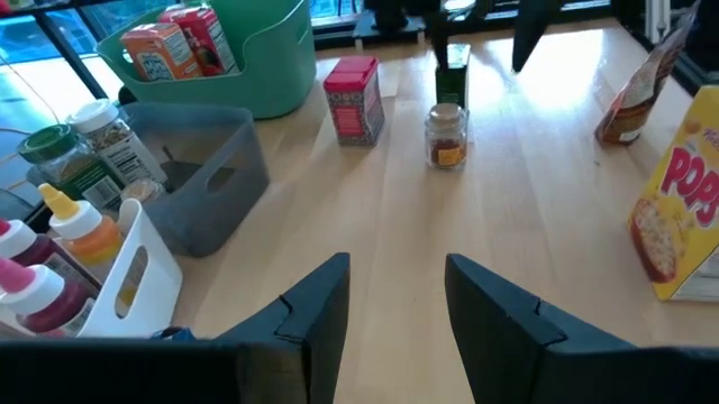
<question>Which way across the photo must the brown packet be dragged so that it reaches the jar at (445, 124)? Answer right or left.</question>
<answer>left</answer>
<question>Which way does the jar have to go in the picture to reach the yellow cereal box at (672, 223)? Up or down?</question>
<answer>down</answer>
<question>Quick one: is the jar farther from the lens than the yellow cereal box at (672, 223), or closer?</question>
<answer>farther</answer>
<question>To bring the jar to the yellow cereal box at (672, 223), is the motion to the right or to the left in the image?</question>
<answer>right</answer>
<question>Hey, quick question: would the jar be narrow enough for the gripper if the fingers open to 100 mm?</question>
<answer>yes</answer>
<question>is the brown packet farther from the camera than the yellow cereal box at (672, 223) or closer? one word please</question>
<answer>farther</answer>
